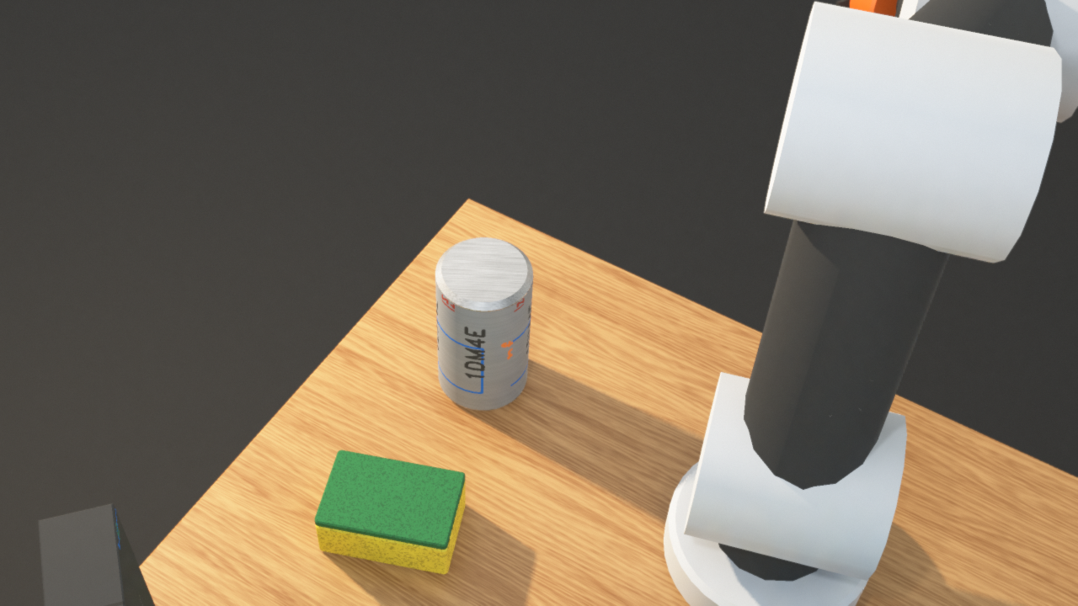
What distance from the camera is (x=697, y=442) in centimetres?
91.6

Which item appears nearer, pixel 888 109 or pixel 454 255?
pixel 888 109

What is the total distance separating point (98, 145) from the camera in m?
2.191

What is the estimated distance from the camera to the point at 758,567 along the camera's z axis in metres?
0.802

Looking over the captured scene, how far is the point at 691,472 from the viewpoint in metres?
0.859

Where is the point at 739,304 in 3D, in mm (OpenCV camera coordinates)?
(319, 2, 2022)

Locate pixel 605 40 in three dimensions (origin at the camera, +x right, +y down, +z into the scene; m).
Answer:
(0.127, -0.504, 2.435)

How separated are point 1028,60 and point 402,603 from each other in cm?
50.4

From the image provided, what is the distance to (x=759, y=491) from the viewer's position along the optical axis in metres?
0.737

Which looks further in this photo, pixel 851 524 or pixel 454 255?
pixel 454 255

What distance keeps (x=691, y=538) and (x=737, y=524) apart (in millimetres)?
81

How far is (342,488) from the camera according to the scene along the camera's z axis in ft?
2.730

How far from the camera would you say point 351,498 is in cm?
82.7

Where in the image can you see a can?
(483,322)

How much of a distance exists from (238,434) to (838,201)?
1380 millimetres

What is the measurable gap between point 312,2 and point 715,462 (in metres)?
1.941

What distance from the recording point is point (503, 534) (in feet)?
2.824

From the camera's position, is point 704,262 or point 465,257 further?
point 704,262
